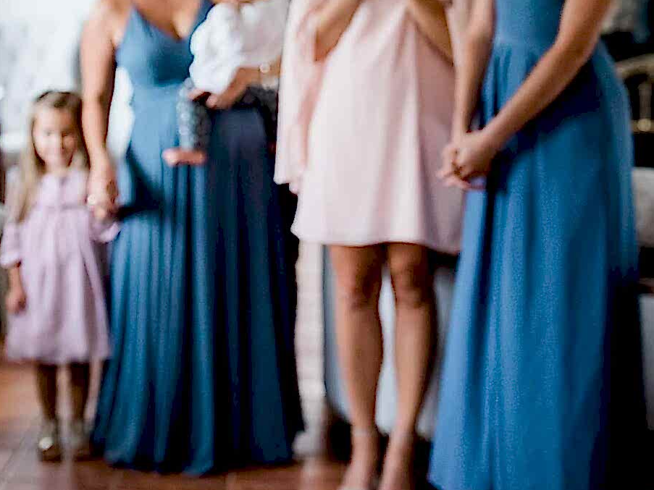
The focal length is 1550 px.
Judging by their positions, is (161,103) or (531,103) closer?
(531,103)

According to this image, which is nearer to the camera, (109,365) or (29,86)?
(109,365)

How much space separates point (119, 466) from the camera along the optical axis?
4.12 meters

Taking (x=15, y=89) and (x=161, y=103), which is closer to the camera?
(x=161, y=103)

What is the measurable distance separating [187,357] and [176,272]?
0.23 m

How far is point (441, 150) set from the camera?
370 cm

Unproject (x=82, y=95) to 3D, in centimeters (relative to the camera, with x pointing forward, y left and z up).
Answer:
(422, 67, 41)

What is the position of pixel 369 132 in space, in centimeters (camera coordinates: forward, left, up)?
(368, -10, 27)

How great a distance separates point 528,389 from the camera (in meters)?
3.40

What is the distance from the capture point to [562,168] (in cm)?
334

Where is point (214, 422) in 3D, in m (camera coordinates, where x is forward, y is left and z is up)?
(4.08, 0.30, -0.46)

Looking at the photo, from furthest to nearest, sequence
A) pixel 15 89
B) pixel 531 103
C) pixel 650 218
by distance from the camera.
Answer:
pixel 15 89, pixel 650 218, pixel 531 103

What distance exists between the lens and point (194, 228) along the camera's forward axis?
4.03m

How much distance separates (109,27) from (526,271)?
1336 mm

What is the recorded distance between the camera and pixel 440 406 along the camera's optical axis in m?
3.67

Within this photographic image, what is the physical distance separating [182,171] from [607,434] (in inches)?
51.6

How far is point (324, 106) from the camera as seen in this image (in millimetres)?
3736

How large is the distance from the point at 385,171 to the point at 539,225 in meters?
0.47

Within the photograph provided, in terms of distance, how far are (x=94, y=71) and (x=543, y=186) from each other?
1.33m

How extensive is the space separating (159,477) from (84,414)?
1.10 ft

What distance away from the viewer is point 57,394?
14.4 ft

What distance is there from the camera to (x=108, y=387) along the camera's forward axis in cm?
418

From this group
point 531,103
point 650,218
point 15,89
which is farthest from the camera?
point 15,89
